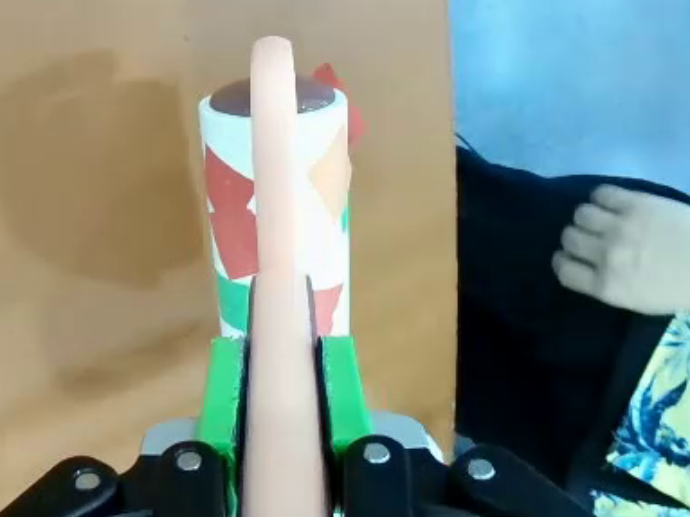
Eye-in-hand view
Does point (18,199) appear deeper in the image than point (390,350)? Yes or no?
no

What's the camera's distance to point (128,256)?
0.245 m

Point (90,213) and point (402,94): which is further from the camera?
point (402,94)

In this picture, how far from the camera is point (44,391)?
0.238 m

